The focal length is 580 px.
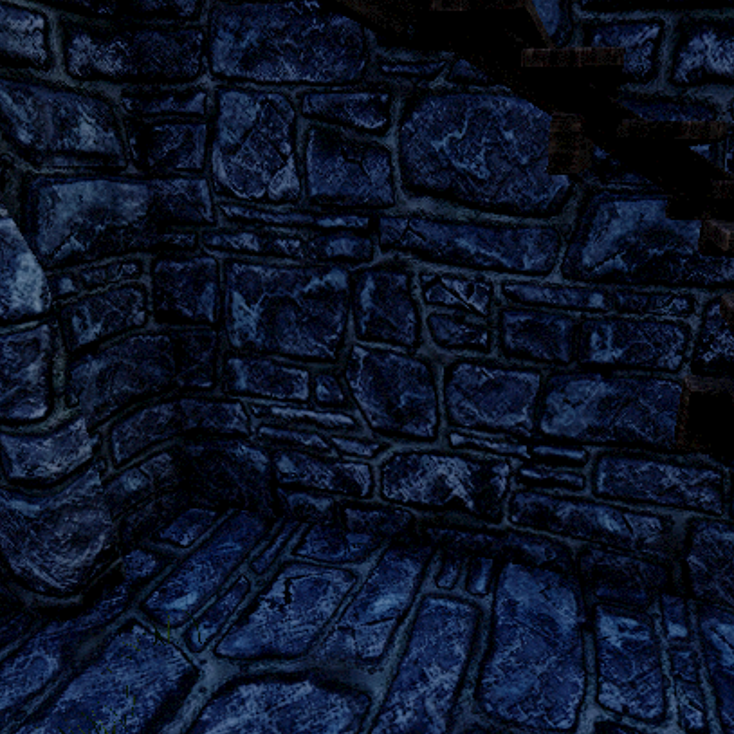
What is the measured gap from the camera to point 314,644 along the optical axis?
4.24 meters

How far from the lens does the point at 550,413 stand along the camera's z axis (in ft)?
14.1

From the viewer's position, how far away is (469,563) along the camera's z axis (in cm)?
492

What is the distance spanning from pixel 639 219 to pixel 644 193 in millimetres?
165

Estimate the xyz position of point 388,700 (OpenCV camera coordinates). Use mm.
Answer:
(163, 2117, 3776)

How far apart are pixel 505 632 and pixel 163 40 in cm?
508

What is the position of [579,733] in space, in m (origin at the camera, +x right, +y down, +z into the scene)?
(1.30, 2.22, 3.45)

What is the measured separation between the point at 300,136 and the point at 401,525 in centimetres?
334

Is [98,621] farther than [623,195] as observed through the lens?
Yes

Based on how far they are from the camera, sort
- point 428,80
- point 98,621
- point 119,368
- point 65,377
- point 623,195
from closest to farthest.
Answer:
point 623,195
point 428,80
point 65,377
point 98,621
point 119,368

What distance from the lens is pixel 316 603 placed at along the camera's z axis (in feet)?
15.1

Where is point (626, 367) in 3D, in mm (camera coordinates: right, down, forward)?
(1884, -2, 3962)

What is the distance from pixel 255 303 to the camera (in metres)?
4.99

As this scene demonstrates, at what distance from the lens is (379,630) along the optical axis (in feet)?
14.2

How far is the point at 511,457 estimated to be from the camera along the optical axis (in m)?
4.55

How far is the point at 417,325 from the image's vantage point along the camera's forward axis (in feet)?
14.7

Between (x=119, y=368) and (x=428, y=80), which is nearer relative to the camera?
(x=428, y=80)

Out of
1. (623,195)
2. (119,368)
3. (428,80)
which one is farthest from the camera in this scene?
(119,368)

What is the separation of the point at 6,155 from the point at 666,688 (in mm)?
5444

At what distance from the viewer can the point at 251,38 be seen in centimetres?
424

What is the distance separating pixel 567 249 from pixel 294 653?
339 cm

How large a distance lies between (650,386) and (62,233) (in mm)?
4302

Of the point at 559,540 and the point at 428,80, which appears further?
the point at 559,540
